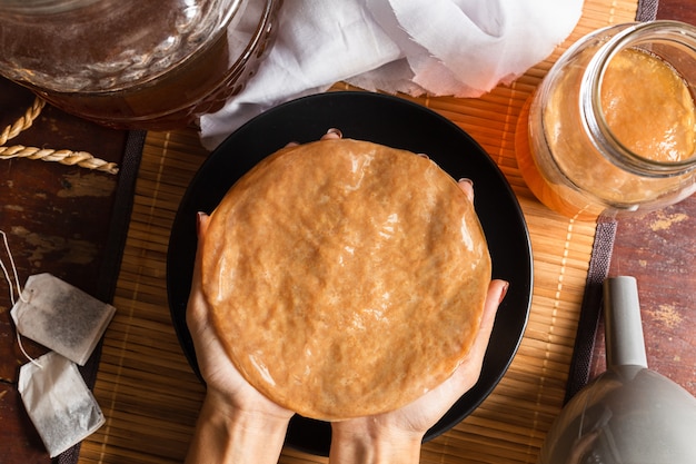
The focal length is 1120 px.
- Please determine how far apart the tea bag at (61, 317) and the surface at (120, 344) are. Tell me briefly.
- roughly 4.2 cm
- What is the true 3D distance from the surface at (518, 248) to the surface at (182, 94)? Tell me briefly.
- About 22.8 cm, straight-line.
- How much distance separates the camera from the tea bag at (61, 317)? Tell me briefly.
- Estimated at 72.5 cm.
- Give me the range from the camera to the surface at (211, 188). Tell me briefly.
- Depth: 70.0 cm.
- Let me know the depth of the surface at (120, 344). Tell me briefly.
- Somewhere near 73.3 cm.
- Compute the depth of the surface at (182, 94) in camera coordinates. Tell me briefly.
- Somewhere near 67.0 cm.
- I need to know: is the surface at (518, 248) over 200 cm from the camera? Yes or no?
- no
